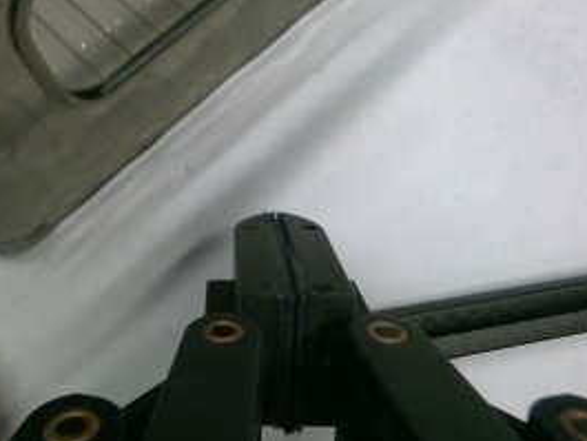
For this image, determine the depth of the surface at 16,14.
(A) 2.5 inches
(B) 10.0 inches
(C) 6.3 inches
(D) 4.0 inches
Answer:
(A) 2.5 inches
For this image, is the camera closer to the surface at 577,362 or not, when compared with the surface at 568,103?
(A) Yes
(B) No
Answer:
(A) Yes
Measure how far the surface at 470,32 and the surface at 16,14 are from each other.
(A) 2.3 inches
(B) 4.7 inches
Answer:
(B) 4.7 inches
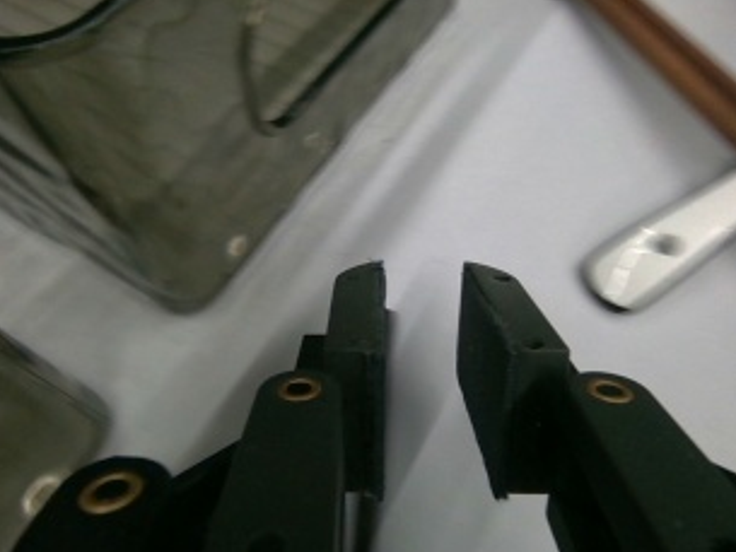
For this image, determine the depth of the surface at 423,273.
(A) 15.0 inches
(B) 9.0 inches
(C) 5.4 inches
(D) 24.9 inches
Answer:
(C) 5.4 inches
For this image, is the camera closer to the surface at 100,15 or not, when compared with the surface at 401,276?
(A) Yes
(B) No
Answer:
(A) Yes
Measure how far the surface at 447,297 and the surface at 401,276 are from each other. Report lengths in inches.
Answer:
0.5 inches
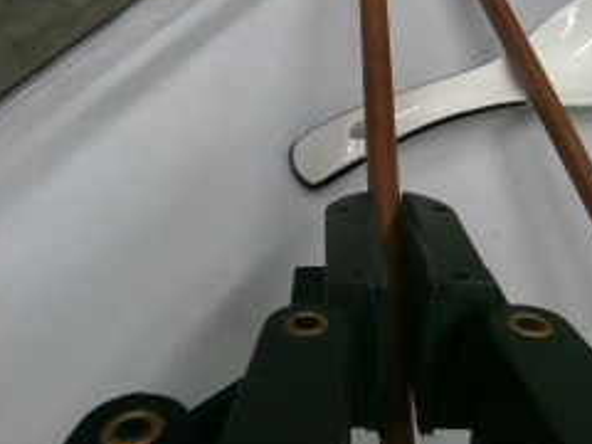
For this image, determine the depth of the surface at 526,358.
(A) 2.4 inches
(B) 4.6 inches
(C) 1.3 inches
(D) 8.8 inches
Answer:
(A) 2.4 inches
For this image, is the camera closer to the surface at 484,92 or not, when compared with the surface at 316,57?
(A) Yes
(B) No
Answer:
(A) Yes
Measure how far the surface at 529,191 and the surface at 11,146 are from each other.
(A) 5.8 inches
(B) 11.8 inches
(C) 24.1 inches
(D) 2.8 inches
Answer:
(A) 5.8 inches
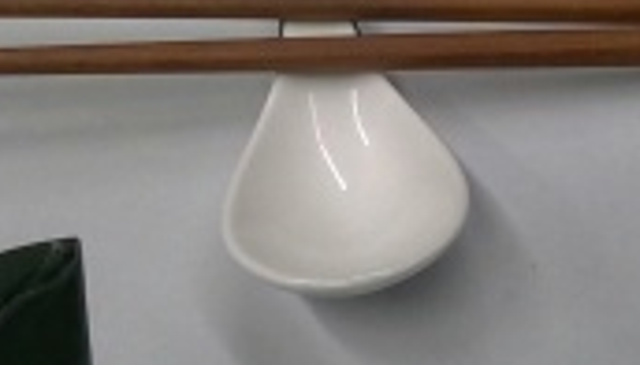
For this image, determine the depth of the surface at 385,210.
(A) 11.4 inches
(B) 5.5 inches
Answer:
(B) 5.5 inches
Measure how far the surface at 161,322 and the surface at 530,310 are from each other.
(A) 4.6 inches
(B) 8.2 inches
(C) 1.5 inches
(D) 2.6 inches
Answer:
(D) 2.6 inches
